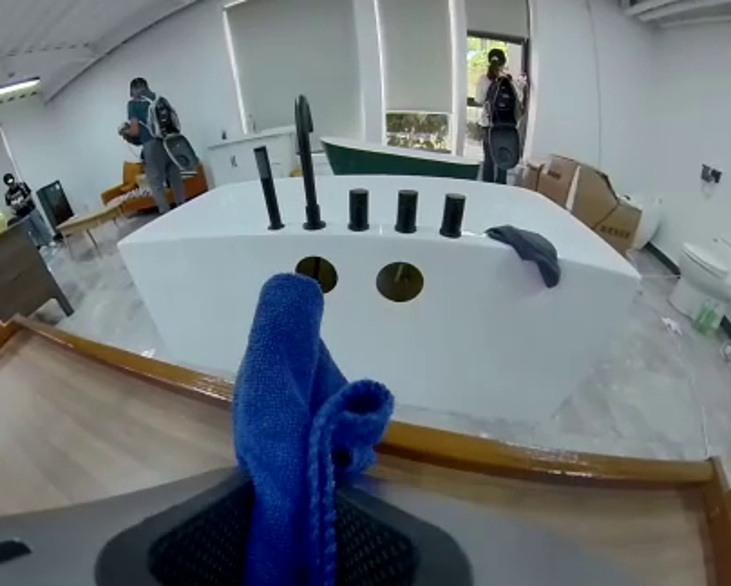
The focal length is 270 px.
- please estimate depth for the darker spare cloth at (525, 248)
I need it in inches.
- 22 inches
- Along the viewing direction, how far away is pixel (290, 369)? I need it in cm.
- 9 centimeters
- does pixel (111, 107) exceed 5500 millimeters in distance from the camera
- no
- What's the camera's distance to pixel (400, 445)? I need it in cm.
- 11 centimeters
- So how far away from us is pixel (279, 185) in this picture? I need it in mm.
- 1093 millimeters
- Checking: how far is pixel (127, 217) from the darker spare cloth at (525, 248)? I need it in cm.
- 466 centimeters
